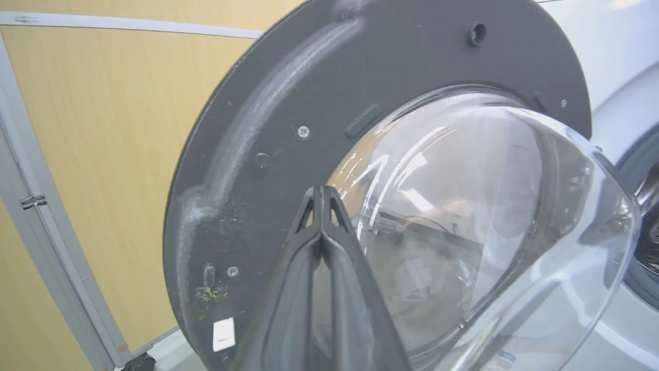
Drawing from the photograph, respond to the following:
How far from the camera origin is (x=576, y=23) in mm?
292

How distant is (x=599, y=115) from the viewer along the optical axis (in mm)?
308

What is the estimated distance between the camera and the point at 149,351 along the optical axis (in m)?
0.625

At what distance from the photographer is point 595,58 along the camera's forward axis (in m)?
0.285
